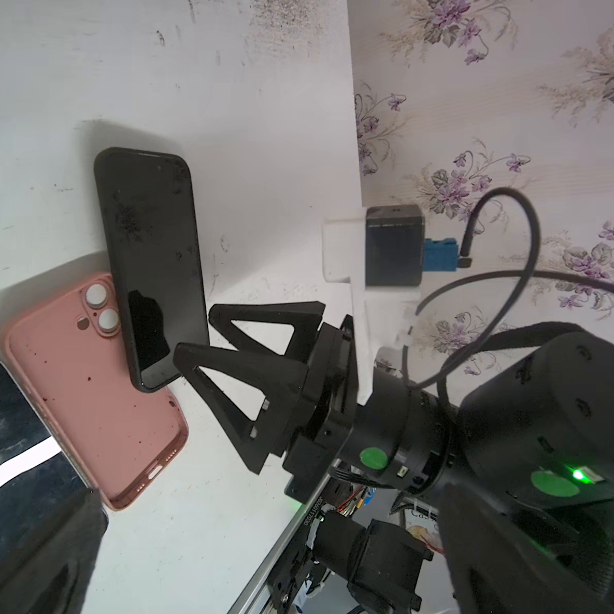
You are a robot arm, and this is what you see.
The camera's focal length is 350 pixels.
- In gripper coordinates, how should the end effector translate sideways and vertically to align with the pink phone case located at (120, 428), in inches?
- Go 4.4in left and 3.9in down.
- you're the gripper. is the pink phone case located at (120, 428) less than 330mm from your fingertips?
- yes
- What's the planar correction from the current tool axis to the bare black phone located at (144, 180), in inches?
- Move the gripper 3.5in left and 2.1in up.
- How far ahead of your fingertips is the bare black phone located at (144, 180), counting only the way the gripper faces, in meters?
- 0.189m from the fingertips.
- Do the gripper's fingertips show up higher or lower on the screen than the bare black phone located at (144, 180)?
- In the photo, the gripper's fingertips appear lower than the bare black phone located at (144, 180).
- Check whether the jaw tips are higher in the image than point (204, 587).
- Yes.
